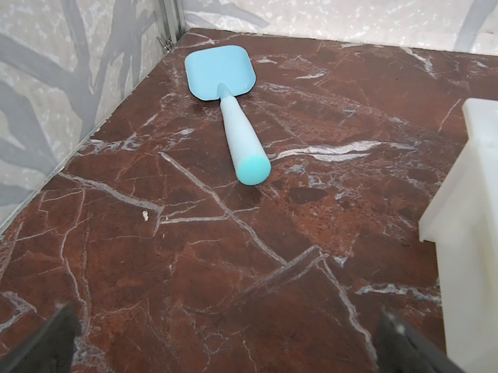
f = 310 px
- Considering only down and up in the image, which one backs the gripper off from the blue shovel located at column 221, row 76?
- down
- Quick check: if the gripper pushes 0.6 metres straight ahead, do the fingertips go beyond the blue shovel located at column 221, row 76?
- yes
